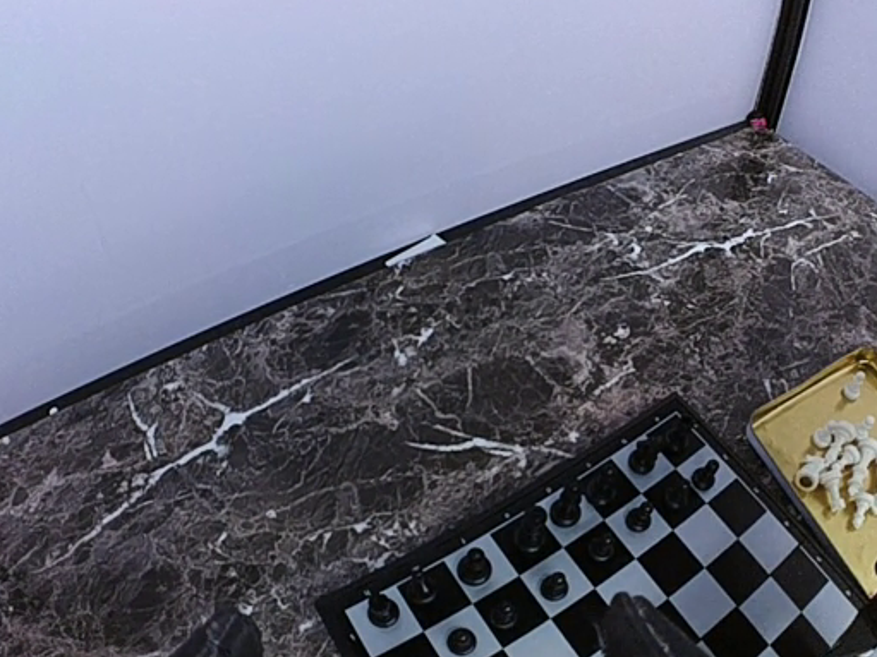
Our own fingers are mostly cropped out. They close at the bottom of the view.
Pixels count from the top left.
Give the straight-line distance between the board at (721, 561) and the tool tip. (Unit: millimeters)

Something like 292 millimeters.

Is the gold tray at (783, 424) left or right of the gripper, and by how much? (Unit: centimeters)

Probably 26.8 centimeters to the right.

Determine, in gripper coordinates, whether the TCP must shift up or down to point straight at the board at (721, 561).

It's down.

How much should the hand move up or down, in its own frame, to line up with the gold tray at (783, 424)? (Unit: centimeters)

It's 13.6 centimeters down.

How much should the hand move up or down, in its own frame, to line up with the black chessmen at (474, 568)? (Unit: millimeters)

Shift 161 millimeters down.

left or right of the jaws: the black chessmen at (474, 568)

Going by the photo, right.

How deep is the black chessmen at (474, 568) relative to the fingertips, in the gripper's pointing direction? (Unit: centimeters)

Estimated 16.2 centimeters.

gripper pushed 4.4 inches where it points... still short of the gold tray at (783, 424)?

yes

